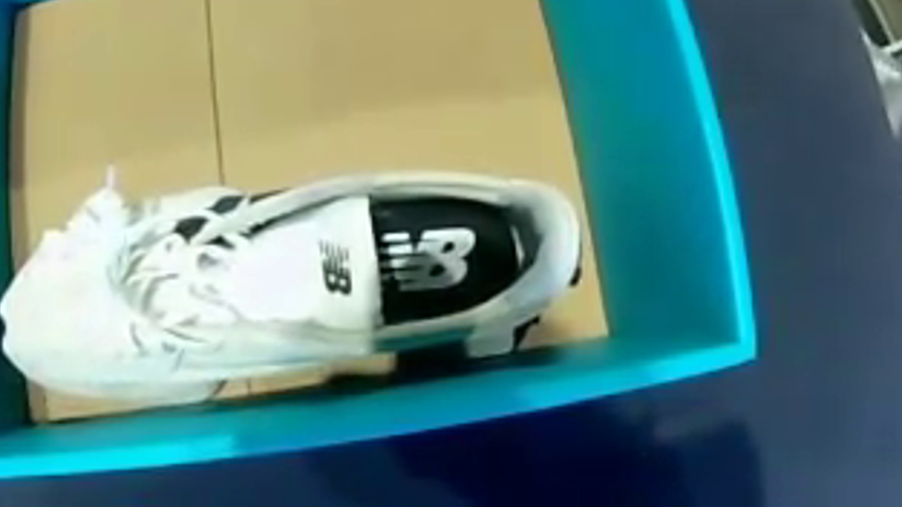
1. To grasp the shoe located at (165,301), what opening width is needed? Report lengths in mm.
About 72 millimeters
2. Checking: how far is the shoe located at (165,301) from my camera right now? Report lengths in mm.
About 246 millimeters
